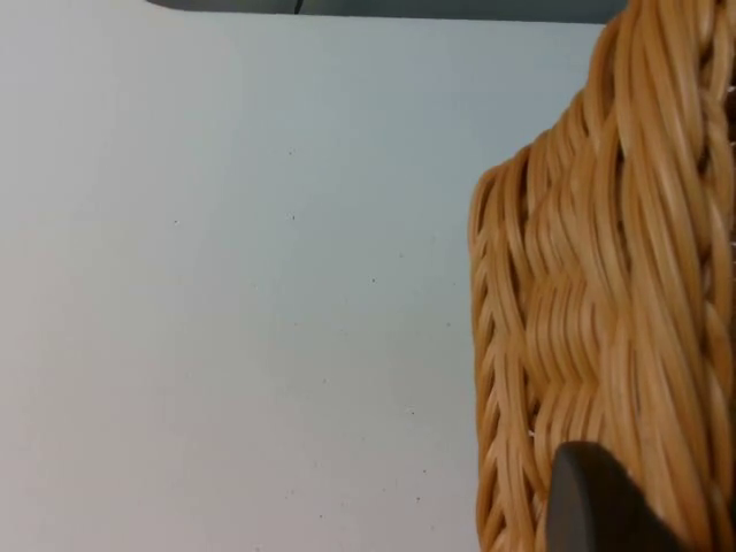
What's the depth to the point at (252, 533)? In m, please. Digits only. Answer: 0.279
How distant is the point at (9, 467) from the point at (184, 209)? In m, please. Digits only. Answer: 0.135
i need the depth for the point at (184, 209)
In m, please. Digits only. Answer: 0.336
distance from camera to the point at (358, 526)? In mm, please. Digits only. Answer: 293
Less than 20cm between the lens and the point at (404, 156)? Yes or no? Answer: no
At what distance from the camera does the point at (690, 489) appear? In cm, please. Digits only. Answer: 11.1
